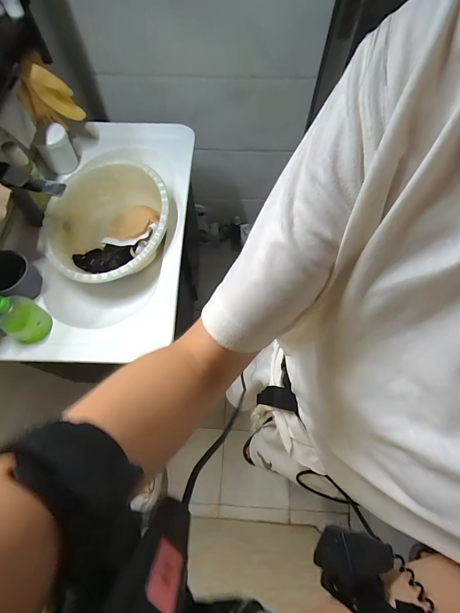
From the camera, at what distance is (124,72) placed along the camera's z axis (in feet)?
3.176

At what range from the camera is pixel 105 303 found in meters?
0.826

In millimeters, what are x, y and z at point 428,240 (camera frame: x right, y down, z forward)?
(108, -36, 159)

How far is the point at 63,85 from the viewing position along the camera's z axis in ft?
2.390

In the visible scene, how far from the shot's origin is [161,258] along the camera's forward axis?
85.6cm

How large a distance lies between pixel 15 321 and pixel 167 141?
673 mm

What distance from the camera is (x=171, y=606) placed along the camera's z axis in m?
0.102

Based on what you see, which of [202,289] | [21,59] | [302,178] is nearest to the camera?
[302,178]

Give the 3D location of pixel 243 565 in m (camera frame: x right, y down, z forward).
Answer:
(0.040, 0.748, 0.842)

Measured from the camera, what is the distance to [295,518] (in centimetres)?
126.5

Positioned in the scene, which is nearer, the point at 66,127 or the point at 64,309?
the point at 64,309

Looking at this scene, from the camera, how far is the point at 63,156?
2.658 feet

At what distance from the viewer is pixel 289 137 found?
1.306 metres

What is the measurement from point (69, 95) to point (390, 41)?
35.74 inches

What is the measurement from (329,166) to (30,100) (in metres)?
0.876

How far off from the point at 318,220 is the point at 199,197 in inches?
62.02

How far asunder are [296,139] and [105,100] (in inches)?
31.88

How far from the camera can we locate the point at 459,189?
0.145 metres

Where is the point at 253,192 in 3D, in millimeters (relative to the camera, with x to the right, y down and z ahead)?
(131, -624, 1594)

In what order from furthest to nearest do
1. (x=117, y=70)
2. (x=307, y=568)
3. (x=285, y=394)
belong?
(x=117, y=70) → (x=307, y=568) → (x=285, y=394)

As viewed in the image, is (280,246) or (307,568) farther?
(307,568)

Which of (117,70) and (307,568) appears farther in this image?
(117,70)

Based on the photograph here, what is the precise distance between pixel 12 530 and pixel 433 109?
22.7 centimetres
